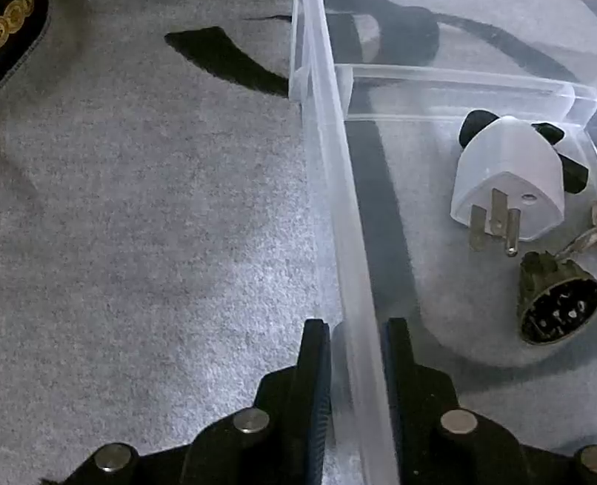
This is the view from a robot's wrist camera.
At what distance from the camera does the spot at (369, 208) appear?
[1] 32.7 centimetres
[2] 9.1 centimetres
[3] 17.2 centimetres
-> 3
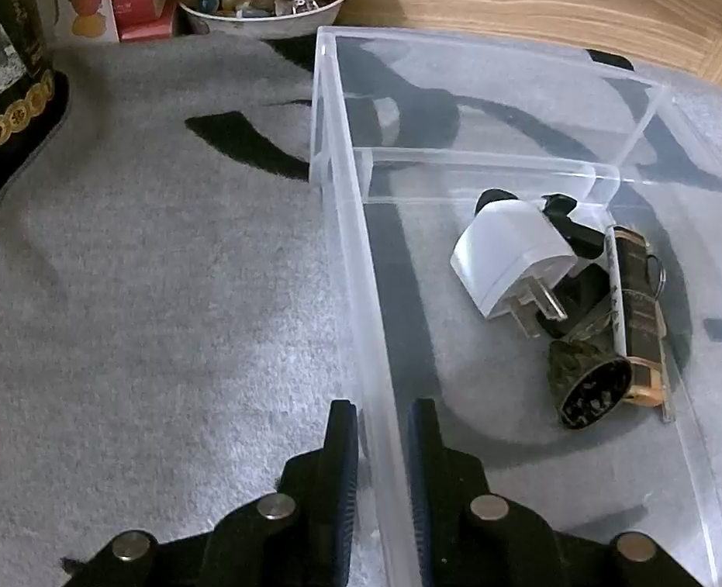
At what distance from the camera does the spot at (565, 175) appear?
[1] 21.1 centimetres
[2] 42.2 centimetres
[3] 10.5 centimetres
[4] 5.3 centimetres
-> 1
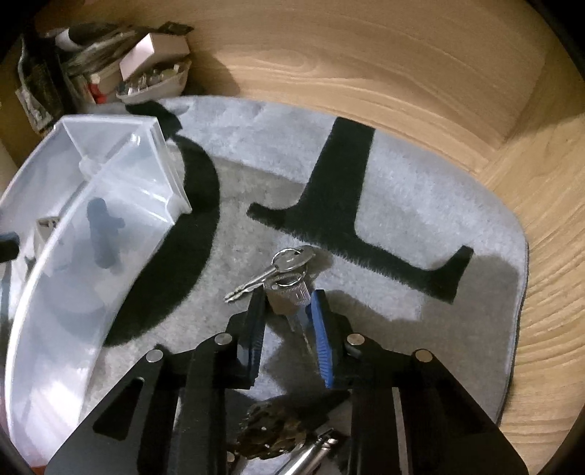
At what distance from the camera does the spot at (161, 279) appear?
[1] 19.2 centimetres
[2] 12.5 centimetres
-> 2
